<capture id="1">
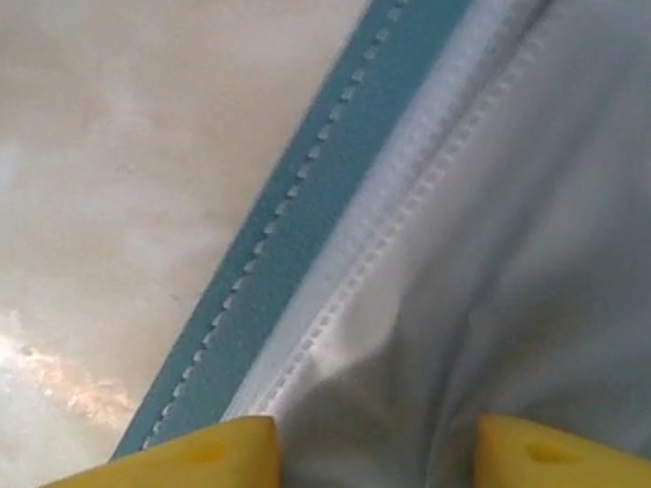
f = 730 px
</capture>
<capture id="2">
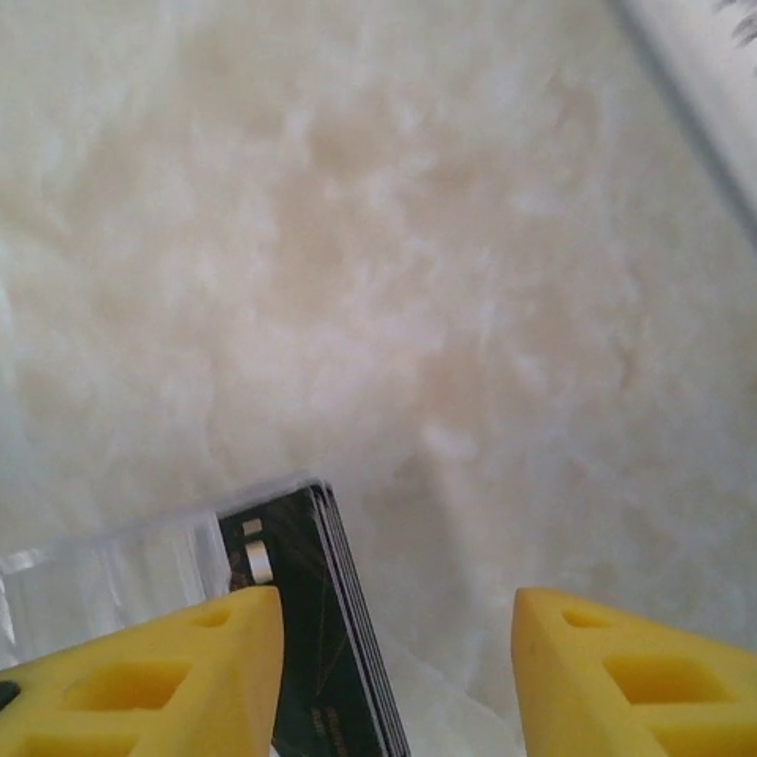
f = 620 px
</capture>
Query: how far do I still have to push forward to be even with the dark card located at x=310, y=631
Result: around 2.8 in
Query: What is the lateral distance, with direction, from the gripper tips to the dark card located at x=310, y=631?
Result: 1.1 in left
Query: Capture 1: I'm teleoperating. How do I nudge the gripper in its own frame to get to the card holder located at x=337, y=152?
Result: 0.2 in left, 1.2 in up, 0.9 in forward
